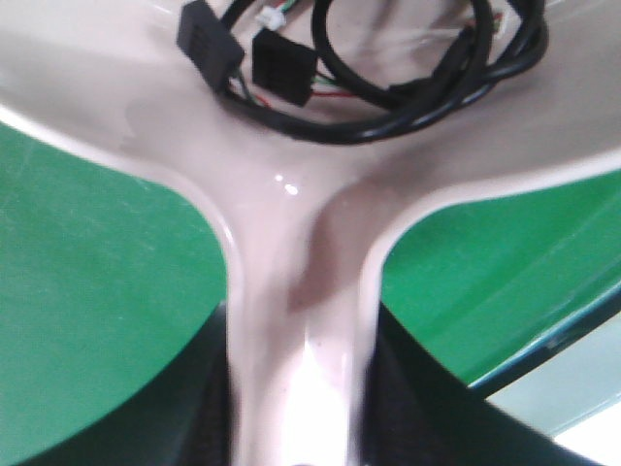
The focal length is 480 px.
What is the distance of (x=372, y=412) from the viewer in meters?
0.075

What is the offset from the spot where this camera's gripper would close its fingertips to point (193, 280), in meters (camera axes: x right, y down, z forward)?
(-0.047, 0.001, 0.098)

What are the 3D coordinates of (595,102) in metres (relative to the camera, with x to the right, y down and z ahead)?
(0.070, -0.026, 0.114)

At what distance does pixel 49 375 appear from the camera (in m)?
0.281

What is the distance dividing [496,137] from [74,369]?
0.255m

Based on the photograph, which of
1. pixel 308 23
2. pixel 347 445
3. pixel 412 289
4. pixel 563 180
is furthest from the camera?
pixel 412 289

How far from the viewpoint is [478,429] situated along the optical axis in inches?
2.64

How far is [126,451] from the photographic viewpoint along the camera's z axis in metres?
0.061

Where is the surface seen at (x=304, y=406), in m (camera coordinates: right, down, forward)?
(0.002, 0.038, 0.095)

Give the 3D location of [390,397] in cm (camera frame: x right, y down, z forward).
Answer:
(1.5, 2.9, 7.6)

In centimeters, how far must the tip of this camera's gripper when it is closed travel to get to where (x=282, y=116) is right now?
5.6

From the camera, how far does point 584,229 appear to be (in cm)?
17.7

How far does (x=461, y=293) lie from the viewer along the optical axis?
20.2cm

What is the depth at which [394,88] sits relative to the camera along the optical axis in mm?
139

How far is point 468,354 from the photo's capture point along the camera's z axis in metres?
0.223

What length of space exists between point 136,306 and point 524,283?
0.574ft

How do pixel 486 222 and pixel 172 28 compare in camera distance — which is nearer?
pixel 172 28

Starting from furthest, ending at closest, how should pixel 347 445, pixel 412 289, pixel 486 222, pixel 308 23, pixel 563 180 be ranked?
pixel 412 289 → pixel 486 222 → pixel 308 23 → pixel 563 180 → pixel 347 445

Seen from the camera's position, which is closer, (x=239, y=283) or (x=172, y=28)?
(x=239, y=283)

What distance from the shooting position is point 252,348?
9.3 cm

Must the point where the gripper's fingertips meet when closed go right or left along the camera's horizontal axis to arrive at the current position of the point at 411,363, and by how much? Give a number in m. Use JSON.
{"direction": "right", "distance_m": 0.020}

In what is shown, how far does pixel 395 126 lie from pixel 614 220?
107mm

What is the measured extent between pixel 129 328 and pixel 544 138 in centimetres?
20.9

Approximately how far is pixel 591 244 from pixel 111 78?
174 millimetres

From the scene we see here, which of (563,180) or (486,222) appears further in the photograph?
(486,222)

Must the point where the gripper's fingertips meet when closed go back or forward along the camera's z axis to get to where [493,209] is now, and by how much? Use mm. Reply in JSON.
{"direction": "forward", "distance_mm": 57}

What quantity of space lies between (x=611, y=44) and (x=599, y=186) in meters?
0.066
